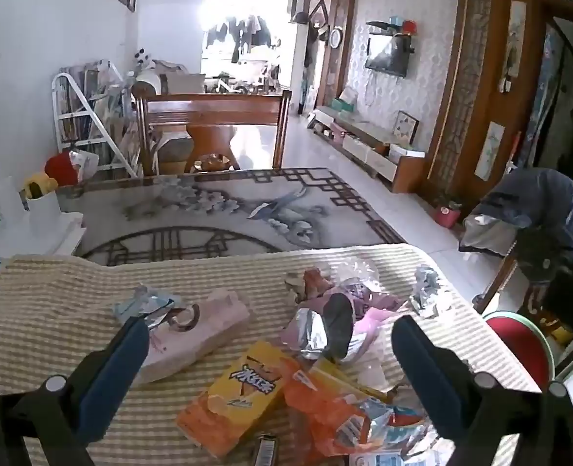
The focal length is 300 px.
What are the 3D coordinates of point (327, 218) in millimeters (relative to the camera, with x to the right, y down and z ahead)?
(85, -30, 613)

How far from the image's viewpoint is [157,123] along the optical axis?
677 mm

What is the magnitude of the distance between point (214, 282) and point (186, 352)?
14.6cm

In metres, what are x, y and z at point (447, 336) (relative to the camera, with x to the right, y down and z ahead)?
(0.239, 0.151, 0.377)

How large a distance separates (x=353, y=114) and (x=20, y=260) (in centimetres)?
385.8

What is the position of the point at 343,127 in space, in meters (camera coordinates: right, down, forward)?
(0.681, -1.234, 3.336)

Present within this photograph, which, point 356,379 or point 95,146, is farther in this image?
point 95,146

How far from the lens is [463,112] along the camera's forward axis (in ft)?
6.788

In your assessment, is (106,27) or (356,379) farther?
(106,27)

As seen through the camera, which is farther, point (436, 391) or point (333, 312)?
point (333, 312)

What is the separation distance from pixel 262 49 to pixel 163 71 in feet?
8.323

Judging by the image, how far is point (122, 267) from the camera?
1.339ft

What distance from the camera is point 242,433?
8.55 inches

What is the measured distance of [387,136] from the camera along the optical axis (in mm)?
2925

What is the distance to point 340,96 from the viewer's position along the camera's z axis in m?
3.821

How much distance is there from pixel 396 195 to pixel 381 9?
7.534ft

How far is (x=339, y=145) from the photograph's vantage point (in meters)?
3.439

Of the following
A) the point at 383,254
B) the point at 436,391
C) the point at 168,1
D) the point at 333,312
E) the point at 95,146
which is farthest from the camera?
the point at 168,1

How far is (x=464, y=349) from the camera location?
0.358 meters

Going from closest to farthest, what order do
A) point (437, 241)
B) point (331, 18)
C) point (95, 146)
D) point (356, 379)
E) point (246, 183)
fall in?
point (356, 379) → point (246, 183) → point (95, 146) → point (437, 241) → point (331, 18)

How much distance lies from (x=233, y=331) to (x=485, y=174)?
247.1 centimetres

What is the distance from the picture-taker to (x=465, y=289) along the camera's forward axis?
1.645 m

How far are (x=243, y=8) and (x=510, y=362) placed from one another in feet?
18.668
